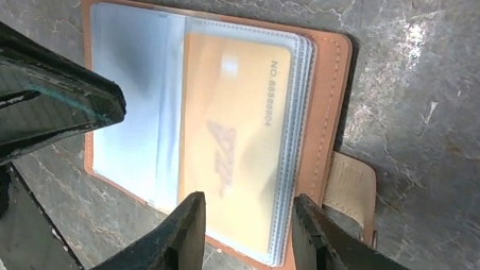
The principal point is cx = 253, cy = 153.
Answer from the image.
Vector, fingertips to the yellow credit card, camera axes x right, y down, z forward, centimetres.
(-0.5, -4.9, 2.2)
